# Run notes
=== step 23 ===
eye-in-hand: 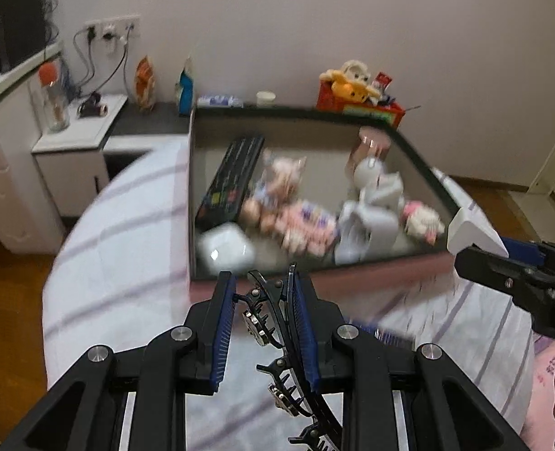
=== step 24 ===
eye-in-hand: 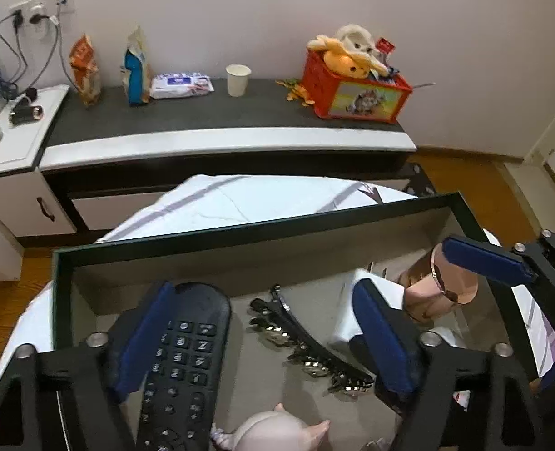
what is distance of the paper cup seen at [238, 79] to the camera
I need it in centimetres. 75.3 cm
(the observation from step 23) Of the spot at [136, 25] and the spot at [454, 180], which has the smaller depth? the spot at [136, 25]
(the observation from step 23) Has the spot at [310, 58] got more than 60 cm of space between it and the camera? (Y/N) Y
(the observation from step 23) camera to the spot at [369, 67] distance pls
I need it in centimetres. 108.4 cm
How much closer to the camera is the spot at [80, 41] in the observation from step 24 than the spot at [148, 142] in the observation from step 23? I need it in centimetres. 31.3 cm
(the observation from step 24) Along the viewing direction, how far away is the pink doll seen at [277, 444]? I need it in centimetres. 9.5 cm
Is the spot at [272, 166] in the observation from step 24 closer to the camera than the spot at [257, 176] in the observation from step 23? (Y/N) N
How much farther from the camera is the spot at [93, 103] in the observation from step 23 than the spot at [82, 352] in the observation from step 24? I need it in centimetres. 76.3 cm
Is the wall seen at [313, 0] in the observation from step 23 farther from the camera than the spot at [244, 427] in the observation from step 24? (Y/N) Y
